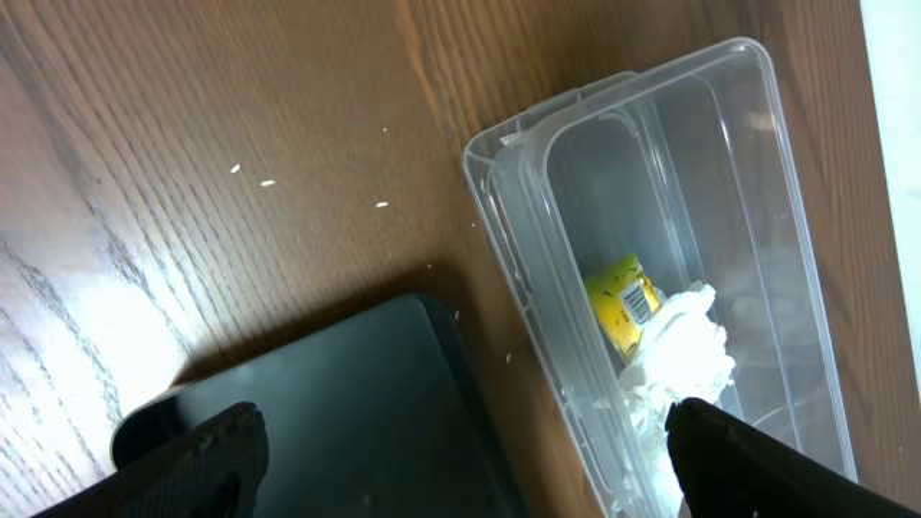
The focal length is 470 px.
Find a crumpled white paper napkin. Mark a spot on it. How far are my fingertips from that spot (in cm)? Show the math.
Where the fingertips would meet: at (458, 425), depth ≈ 9.5 cm
Crumpled white paper napkin: at (677, 361), depth ≈ 31.2 cm
Forward = object depth − fingertip depth = 31.2 − 9.5 = 21.7 cm
Right of the fingertips ≈ 14.4 cm
Down from the fingertips ≈ 3.4 cm
Distance = √(forward² + right² + down²) = √(21.7² + 14.4² + 3.4²) = 26.3 cm
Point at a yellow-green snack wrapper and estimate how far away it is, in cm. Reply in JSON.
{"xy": [622, 301], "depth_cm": 31.0}
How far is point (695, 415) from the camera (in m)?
0.086
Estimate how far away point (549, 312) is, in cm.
31.2
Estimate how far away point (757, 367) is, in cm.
34.1
